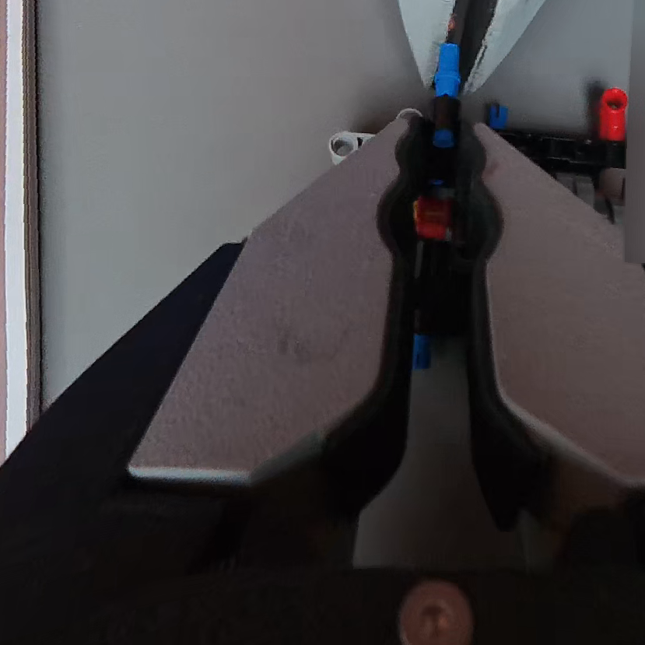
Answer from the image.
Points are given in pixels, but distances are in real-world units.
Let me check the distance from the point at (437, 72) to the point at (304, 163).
A string stretched from the point at (437, 72) to the point at (304, 163) would measure 49mm.
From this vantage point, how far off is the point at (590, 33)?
In this image, the depth of the point at (590, 33) is roughly 166mm.
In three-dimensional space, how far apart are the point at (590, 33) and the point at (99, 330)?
Taking depth into account, the point at (590, 33) and the point at (99, 330) are 159mm apart.
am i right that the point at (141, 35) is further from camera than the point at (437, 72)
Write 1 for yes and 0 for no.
1
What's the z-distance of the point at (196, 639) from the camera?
The point at (196, 639) appears at a camera distance of 58mm.
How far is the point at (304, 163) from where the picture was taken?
In this image, the depth of the point at (304, 163) is roughly 168mm.
